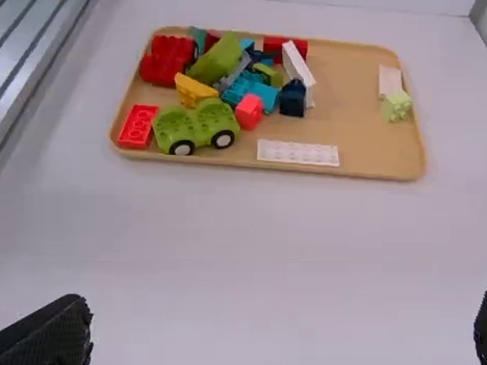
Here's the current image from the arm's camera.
* **the green car lateral offset from jaws:** 10 cm to the left
* **fingers to the green car forward along the gripper's axis:** 37 cm
* **the yellow block left/right of gripper:** Left
